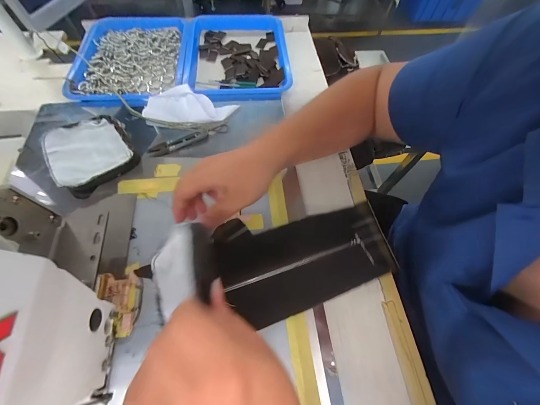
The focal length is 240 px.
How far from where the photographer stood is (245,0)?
6.997ft

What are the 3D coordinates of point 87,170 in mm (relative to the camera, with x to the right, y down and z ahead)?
(-286, -50, 382)

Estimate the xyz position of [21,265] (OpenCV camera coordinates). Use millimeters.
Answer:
(-138, 35, 135)

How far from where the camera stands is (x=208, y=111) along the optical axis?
0.444 metres

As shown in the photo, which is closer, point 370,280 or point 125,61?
point 370,280

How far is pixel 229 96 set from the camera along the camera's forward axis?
47.9cm

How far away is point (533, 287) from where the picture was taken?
206 mm

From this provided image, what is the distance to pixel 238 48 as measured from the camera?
58.8 centimetres

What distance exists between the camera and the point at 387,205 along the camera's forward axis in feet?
1.775

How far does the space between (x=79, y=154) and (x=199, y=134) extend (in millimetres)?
193

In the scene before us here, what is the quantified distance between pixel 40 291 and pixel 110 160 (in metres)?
0.299

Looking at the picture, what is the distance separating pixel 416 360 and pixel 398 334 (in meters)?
0.034

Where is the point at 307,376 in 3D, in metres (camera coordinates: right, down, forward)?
(0.042, 0.195, 0.273)

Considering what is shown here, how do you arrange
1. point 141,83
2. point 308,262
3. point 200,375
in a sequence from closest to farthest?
1. point 200,375
2. point 308,262
3. point 141,83

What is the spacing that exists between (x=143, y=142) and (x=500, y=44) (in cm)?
50.7

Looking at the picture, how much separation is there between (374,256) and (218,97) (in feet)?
1.316

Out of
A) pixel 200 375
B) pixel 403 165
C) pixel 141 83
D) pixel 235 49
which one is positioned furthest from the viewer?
pixel 403 165

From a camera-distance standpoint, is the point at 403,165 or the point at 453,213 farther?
the point at 403,165

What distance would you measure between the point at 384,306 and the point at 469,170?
20.5 cm

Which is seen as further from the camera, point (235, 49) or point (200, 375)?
point (235, 49)

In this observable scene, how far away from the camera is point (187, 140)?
42.8 centimetres

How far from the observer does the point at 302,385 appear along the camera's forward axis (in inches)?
10.51

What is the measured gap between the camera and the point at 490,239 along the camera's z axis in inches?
9.20
